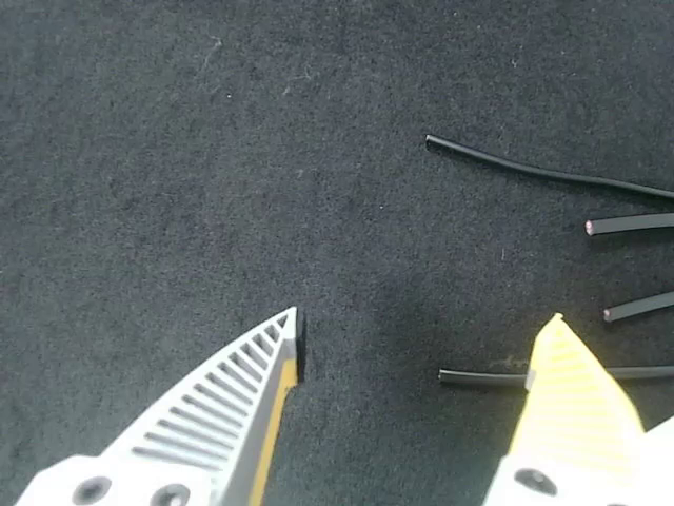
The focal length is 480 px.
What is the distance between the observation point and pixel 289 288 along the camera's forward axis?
0.18 metres

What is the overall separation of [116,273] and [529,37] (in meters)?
0.18

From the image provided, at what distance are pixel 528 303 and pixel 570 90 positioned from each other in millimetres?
81

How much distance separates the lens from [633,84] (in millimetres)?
178

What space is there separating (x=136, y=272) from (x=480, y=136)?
0.456 feet

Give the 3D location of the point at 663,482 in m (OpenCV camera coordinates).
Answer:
(0.052, 0.036, 0.073)

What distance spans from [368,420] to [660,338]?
10.3 cm

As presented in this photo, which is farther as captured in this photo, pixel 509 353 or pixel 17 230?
pixel 17 230

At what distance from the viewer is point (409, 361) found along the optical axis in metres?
0.17

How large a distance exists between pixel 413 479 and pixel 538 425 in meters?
0.09

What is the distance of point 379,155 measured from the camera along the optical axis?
0.18m

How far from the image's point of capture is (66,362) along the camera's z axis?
0.18 meters

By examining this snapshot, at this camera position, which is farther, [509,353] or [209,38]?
[209,38]

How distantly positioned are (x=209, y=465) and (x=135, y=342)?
111mm

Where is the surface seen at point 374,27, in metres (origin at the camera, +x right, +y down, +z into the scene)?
(0.019, -0.086, 0.189)

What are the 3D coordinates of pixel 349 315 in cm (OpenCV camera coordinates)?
(0.8, 2.5, 17.3)

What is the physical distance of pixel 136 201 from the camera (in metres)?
0.19

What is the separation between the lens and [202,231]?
18.2 centimetres

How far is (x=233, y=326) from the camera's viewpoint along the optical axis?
0.18 m

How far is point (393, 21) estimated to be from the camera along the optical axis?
18.8cm
